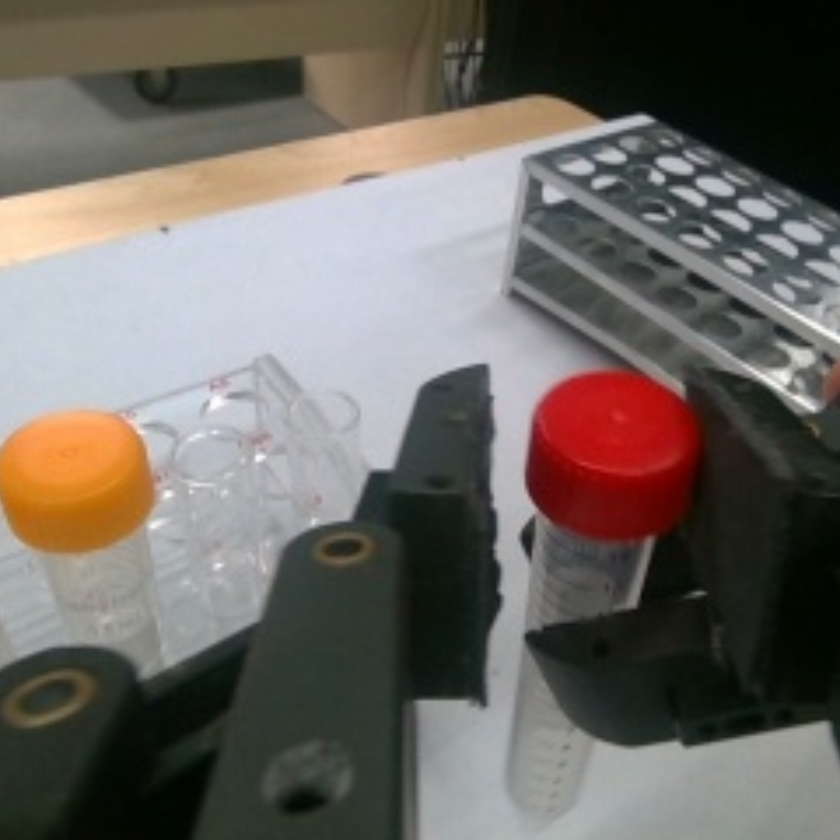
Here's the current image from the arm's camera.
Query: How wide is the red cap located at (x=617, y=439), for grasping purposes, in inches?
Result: 0.8 inches
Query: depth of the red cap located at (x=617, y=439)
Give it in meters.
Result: 0.094 meters
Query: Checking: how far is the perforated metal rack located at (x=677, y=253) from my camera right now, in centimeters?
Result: 30.3 centimeters
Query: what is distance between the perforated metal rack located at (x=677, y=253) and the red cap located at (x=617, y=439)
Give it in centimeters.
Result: 22.6 centimeters
